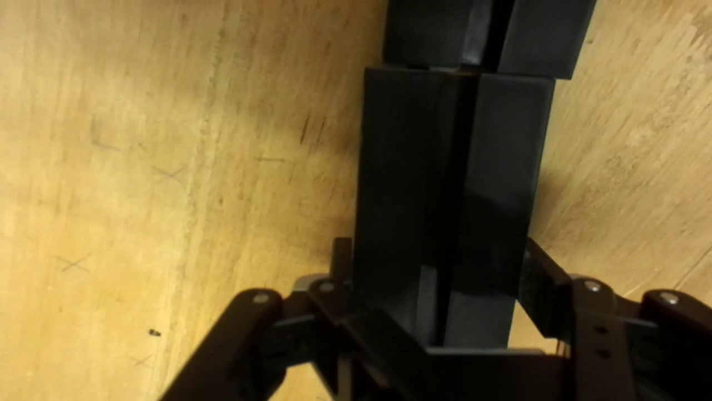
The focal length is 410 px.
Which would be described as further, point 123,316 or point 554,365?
point 123,316

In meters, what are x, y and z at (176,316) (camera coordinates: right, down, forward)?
(-0.090, 0.057, 0.204)

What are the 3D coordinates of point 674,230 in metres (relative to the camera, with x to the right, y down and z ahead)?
(0.139, 0.012, 0.179)

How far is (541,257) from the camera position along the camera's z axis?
5.66 inches

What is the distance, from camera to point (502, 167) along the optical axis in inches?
5.42

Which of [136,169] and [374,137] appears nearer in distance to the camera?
[374,137]

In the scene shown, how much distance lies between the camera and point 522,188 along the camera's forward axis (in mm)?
140

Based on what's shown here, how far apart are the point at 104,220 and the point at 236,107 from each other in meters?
0.080

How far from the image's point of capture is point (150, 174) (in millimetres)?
168

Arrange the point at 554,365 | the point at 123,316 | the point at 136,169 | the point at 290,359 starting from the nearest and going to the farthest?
the point at 554,365 → the point at 290,359 → the point at 136,169 → the point at 123,316

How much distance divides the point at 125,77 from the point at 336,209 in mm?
94

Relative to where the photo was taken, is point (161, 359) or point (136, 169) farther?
point (161, 359)

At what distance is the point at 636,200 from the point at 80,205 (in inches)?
9.29

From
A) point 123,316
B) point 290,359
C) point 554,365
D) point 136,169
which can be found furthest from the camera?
point 123,316

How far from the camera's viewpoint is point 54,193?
0.562 ft

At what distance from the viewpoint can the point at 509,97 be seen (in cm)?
13.0

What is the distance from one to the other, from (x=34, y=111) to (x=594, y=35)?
208 mm

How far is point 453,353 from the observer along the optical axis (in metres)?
0.098

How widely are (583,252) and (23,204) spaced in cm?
24.7

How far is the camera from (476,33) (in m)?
0.128

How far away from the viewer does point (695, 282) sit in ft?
0.628

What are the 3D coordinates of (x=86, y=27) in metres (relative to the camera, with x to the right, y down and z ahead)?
(-0.094, -0.061, 0.142)

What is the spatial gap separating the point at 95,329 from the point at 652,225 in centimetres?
26.8
